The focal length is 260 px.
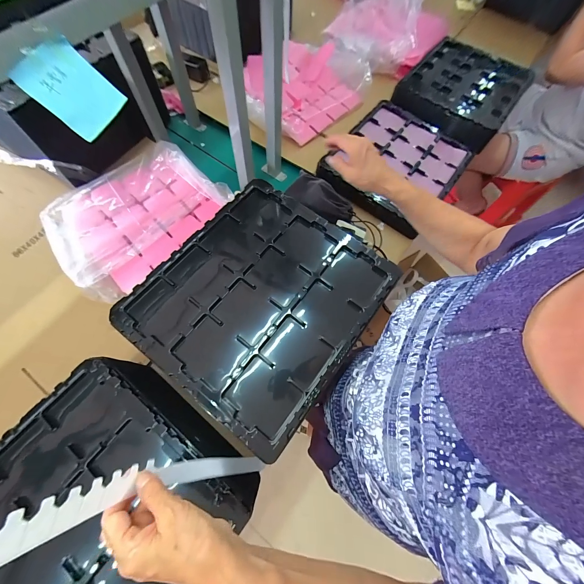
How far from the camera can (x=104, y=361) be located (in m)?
0.422

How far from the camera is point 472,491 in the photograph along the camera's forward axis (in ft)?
0.542

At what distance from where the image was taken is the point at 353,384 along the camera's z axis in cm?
41.3

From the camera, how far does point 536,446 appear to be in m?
0.140

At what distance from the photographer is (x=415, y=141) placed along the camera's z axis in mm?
771

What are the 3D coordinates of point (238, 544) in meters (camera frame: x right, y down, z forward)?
(-0.053, 0.248, 0.258)

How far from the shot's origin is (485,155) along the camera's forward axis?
3.500ft

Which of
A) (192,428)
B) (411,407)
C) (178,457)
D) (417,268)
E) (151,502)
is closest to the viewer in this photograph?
(411,407)

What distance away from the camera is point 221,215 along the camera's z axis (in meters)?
0.490

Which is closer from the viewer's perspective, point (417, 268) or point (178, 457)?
point (178, 457)

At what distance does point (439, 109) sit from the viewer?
2.614 ft

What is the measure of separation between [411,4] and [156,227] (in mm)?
1091

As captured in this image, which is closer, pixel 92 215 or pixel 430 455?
pixel 430 455

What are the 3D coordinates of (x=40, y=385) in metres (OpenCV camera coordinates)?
(-0.504, 0.187, 0.528)

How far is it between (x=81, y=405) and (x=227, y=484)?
0.812ft

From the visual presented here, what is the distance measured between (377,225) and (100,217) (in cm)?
69.1

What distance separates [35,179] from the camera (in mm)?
706

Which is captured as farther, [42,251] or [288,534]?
[288,534]

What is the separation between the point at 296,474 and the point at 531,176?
1631mm

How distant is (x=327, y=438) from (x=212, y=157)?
2.671ft

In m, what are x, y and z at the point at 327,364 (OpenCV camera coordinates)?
(0.055, 0.112, 0.406)

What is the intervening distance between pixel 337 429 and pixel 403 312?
0.250m

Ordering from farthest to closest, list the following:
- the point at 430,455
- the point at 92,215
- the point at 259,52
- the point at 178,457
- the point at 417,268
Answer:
the point at 417,268 → the point at 259,52 → the point at 92,215 → the point at 178,457 → the point at 430,455
